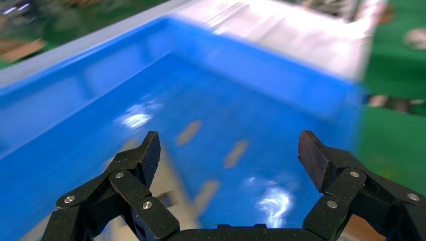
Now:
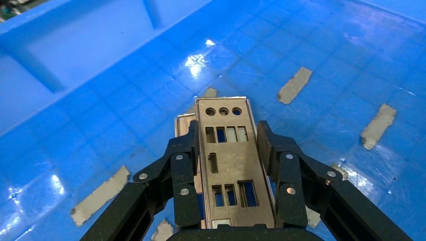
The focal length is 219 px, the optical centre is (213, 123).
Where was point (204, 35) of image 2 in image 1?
[126, 98]
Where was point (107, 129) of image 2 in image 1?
[38, 178]
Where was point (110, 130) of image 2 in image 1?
[41, 179]
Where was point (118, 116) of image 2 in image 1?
[48, 166]
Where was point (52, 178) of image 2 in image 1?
out of view
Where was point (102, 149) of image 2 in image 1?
[31, 196]
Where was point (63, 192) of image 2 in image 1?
out of view
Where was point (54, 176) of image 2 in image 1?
out of view
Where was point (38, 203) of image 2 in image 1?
out of view
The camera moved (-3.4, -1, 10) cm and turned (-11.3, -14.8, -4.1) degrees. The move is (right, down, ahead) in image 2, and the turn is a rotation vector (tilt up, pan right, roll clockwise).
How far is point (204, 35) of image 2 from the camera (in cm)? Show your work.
Match in image 1: (126, 98)
Lens distortion: small
Corrected for the turn = (126, 98) rotated by (11.3, 14.8, 4.1) degrees = (188, 51)
Shift in x = 188 - 204 = -16 px
Pixels from centre = 188 - 213 = -25 px
Depth = (focal length × move right - pixels from centre × move ahead) / shift = (219 × (-3.4) - (-25) × 10) / (-16) = (-744.6 - (-250)) / (-16) = -494.6 / (-16) = 30.9 cm
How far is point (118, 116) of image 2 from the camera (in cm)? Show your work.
Match in image 1: (48, 166)
Lens distortion: small
Corrected for the turn = (48, 166) rotated by (11.3, 14.8, 4.1) degrees = (124, 111)
Shift in x = 124 - 118 = 6 px, too small to triangulate
Depth by eye ≈ 25.6 cm
